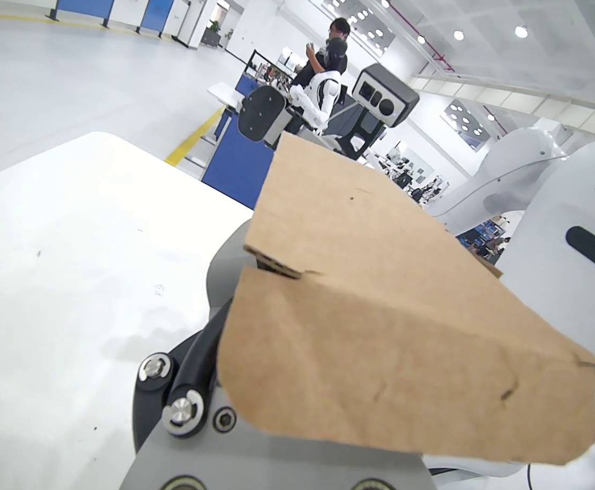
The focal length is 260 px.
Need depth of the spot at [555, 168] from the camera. About 38.3 cm from the camera.
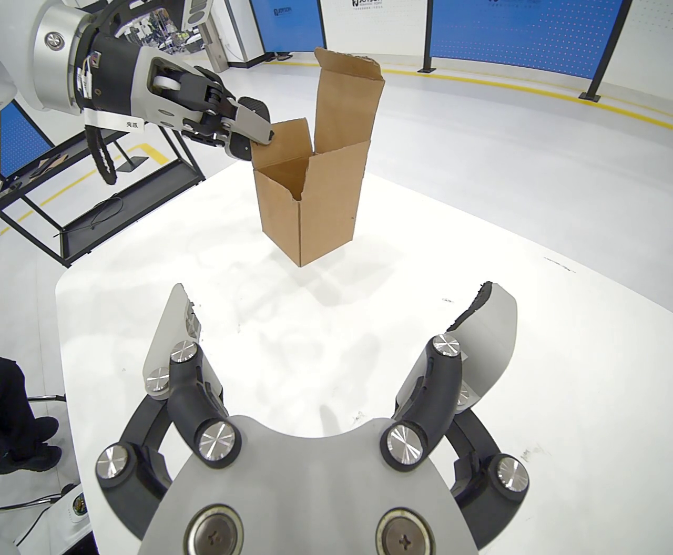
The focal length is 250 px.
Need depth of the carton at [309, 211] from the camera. About 25.4 cm from the camera.
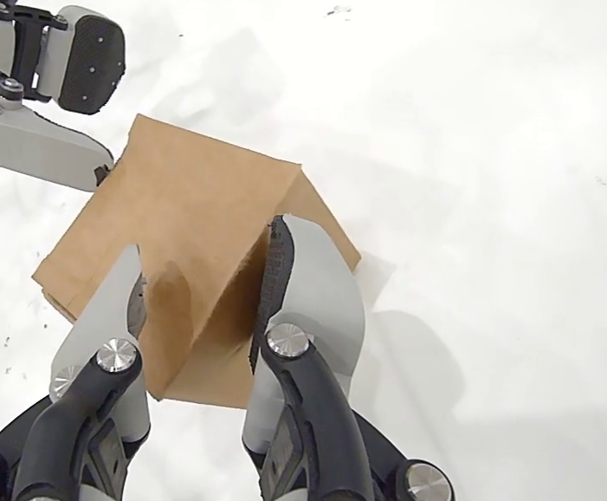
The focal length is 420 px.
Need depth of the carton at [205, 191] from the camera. About 12.3 cm from the camera.
